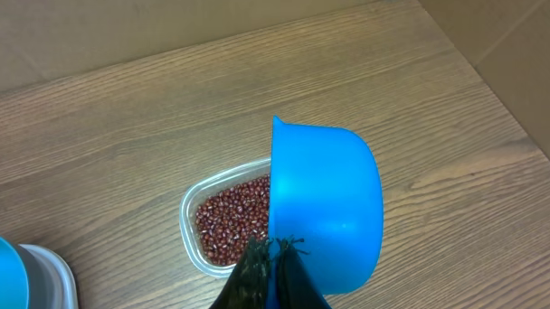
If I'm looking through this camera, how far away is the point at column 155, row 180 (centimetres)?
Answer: Approximately 42.7 cm.
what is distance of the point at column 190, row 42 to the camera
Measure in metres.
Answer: Approximately 0.525 m.
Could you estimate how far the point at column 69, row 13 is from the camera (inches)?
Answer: Approximately 15.8 in.
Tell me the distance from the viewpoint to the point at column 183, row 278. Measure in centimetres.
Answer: Approximately 37.8 cm.
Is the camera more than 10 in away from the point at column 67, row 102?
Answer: Yes.
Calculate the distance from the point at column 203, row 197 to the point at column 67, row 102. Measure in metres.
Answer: Approximately 0.294 m.
